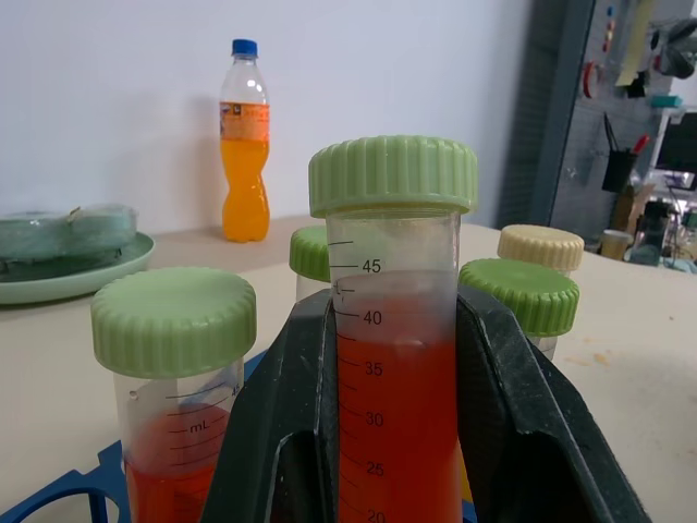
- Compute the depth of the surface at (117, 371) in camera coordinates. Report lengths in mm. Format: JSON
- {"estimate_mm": 93}
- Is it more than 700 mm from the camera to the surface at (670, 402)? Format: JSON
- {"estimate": false}
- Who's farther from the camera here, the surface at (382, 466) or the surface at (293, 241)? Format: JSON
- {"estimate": "surface at (293, 241)"}
